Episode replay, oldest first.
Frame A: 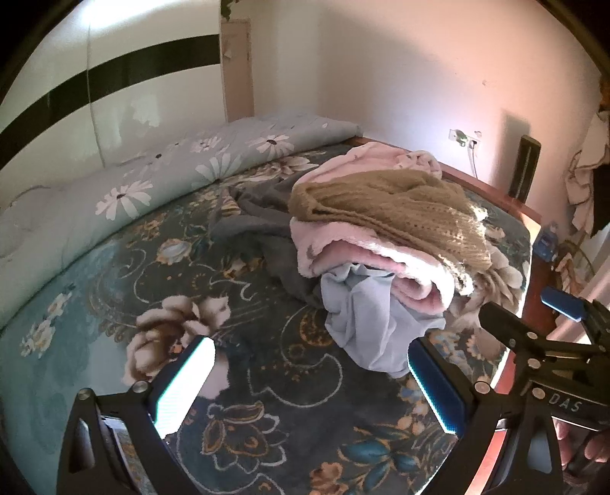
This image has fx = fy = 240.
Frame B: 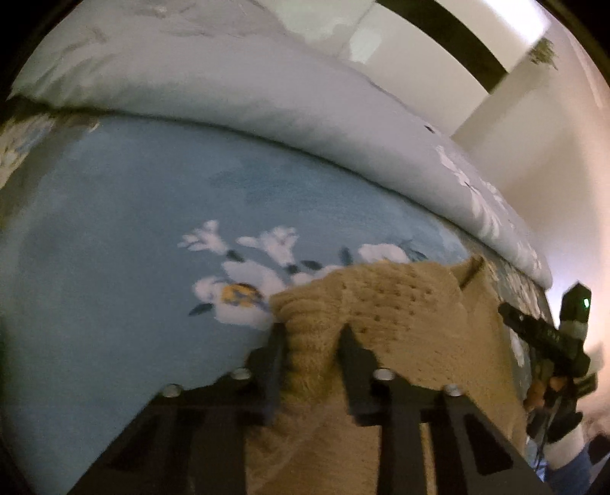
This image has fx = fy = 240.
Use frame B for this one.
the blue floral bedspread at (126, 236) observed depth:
122 mm
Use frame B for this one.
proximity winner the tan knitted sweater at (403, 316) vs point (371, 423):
point (371, 423)
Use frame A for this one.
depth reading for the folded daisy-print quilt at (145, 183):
491 mm
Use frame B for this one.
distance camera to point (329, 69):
434 mm
